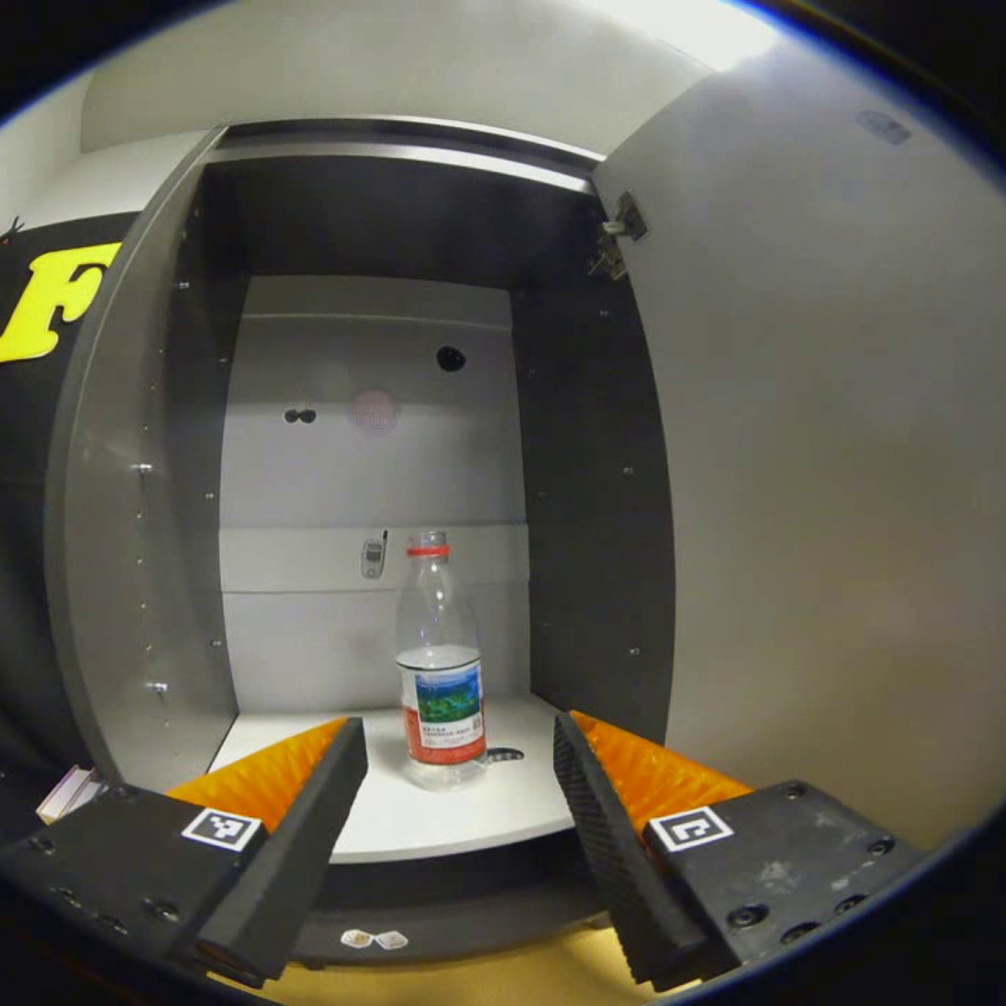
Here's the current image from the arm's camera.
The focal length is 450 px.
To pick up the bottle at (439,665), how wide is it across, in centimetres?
Looks like 5.8 cm.
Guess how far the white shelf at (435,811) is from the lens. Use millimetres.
It's 252 mm away.
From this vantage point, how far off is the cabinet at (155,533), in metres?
Looks like 0.259 m.
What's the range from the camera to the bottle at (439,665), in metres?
The bottle at (439,665) sits about 0.289 m away.
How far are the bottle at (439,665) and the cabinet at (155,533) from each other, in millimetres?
Around 223 mm.
